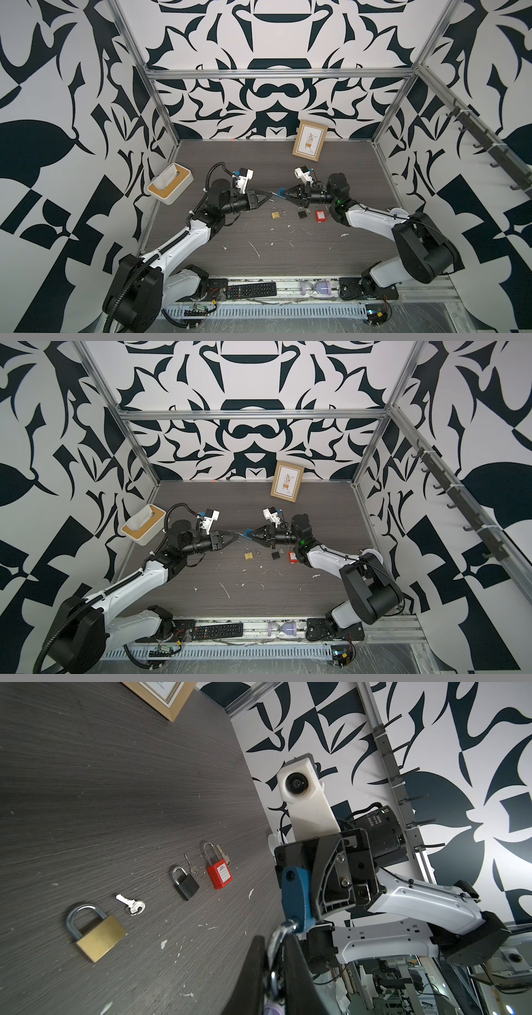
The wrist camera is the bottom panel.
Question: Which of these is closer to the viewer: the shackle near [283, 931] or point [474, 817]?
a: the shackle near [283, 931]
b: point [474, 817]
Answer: a

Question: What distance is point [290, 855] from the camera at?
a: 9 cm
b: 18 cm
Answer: b

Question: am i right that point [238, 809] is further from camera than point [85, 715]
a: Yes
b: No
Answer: a

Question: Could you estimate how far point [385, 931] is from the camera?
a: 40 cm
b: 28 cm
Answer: a

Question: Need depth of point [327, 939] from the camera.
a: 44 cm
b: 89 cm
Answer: a

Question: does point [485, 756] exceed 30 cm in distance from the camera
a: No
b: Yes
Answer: b

